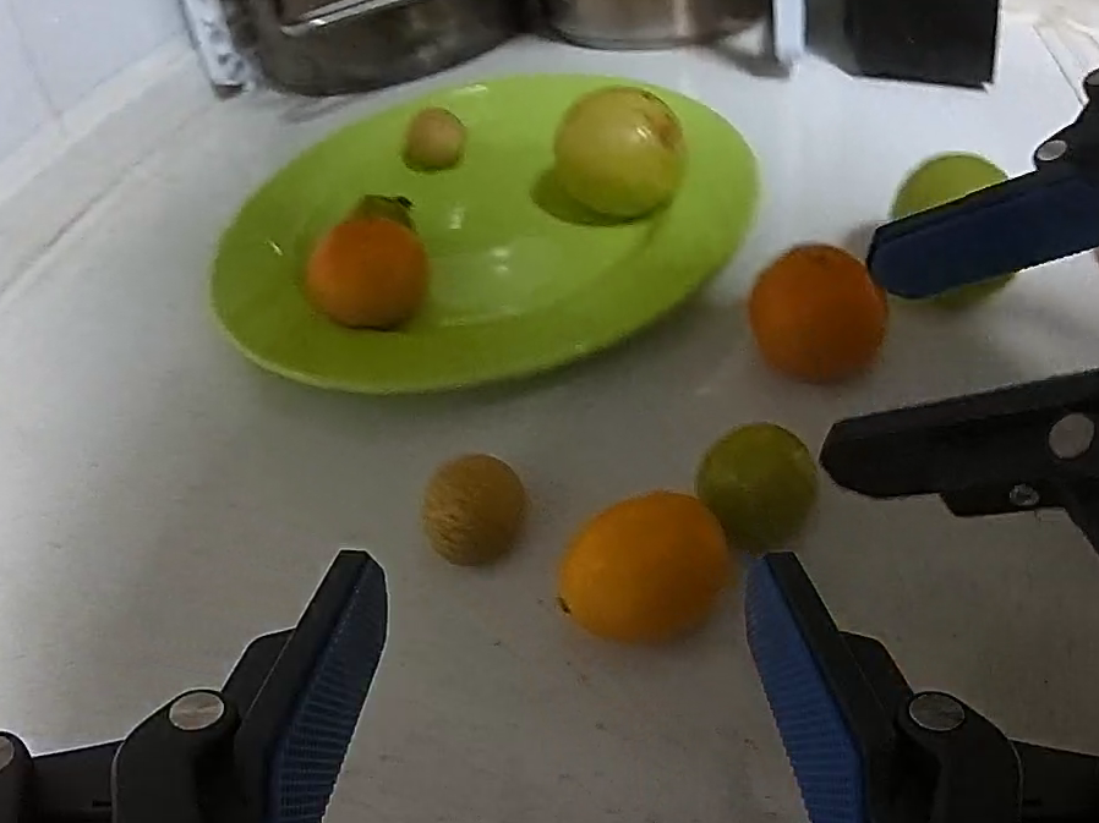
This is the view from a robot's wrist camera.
(1) A robot ignoring depth compares the image sizes of the orange fruit at (644, 565) and the yellow-green apple. Would it overestimate or underestimate the true size of the yellow-green apple relative to the orange fruit at (644, 565)?
A. underestimate B. overestimate
Solution: A
(2) Would moving the yellow-green apple a bit to the left, as the camera sees it, bring it sideways closer to the small brown fruit at (433, 137)?
A. no B. yes
Solution: B
(3) If the screen darkens row by row starting at the bottom, which of the orange fruit at (644, 565) or the yellow-green apple goes dark first?
A. the yellow-green apple B. the orange fruit
Solution: B
(4) If the small brown fruit at (433, 137) and the orange fruit at (644, 565) were packed in a box in reverse order from how the photo shows them, which side would the small brown fruit at (433, 137) be on, left or right?
A. right B. left
Solution: A
